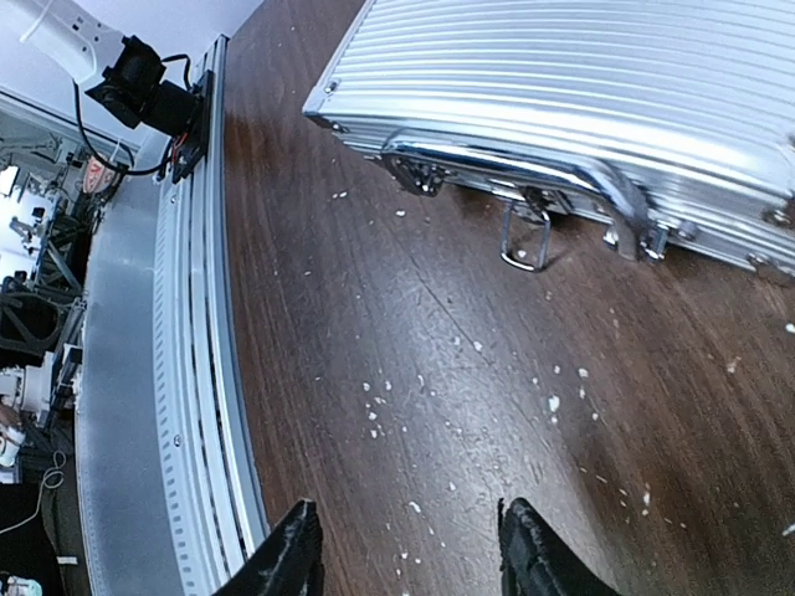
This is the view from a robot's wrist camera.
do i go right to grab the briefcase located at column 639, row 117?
Yes.
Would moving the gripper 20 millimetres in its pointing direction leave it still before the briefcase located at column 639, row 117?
Yes.
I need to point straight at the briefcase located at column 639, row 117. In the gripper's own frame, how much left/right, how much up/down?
It's 2.3 inches right and 3.7 inches up.
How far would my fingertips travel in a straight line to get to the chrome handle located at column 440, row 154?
Distance is 4.4 inches.
